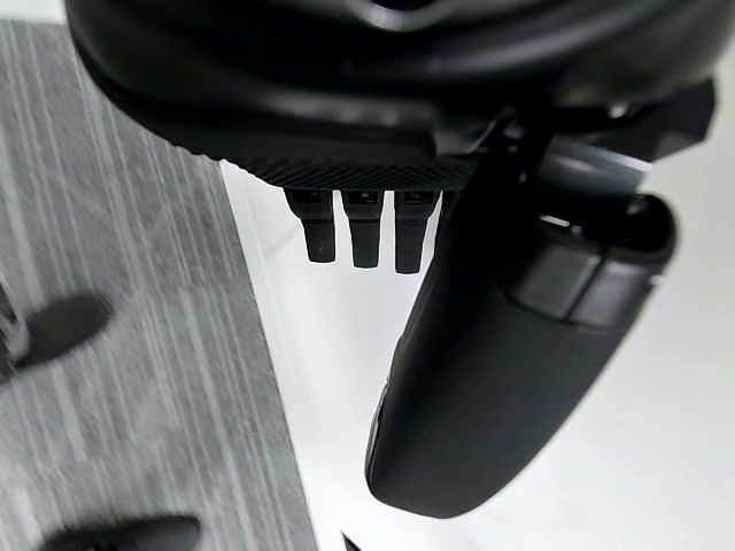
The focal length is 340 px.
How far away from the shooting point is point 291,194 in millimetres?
111

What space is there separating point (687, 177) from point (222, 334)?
0.59 metres

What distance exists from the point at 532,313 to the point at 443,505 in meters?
0.05

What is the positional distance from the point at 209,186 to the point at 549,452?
617mm

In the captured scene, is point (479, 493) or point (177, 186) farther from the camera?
point (177, 186)

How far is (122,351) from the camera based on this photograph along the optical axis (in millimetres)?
493

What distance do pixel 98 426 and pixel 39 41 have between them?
56.1cm

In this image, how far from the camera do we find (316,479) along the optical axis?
532mm

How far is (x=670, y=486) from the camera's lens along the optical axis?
5.30 inches

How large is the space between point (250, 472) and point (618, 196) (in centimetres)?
64.4

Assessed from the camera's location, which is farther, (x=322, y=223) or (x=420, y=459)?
(x=322, y=223)

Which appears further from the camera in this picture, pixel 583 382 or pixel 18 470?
pixel 18 470

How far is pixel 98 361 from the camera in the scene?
477mm

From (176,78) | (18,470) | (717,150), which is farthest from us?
(18,470)

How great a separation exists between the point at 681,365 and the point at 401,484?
0.391 ft

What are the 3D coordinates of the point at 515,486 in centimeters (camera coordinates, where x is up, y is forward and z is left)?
(-11.4, 20.3, -7.8)

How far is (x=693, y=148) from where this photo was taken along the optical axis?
10.7cm

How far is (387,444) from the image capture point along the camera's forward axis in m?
0.06

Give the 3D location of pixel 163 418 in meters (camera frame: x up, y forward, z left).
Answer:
(-0.185, 0.508, 0.325)

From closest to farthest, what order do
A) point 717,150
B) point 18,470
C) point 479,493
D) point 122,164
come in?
point 479,493, point 717,150, point 18,470, point 122,164

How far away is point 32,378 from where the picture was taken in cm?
43.8

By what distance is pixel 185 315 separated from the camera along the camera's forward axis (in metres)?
0.54

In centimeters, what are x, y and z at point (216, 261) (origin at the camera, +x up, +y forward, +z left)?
(5.4, 57.4, 27.9)
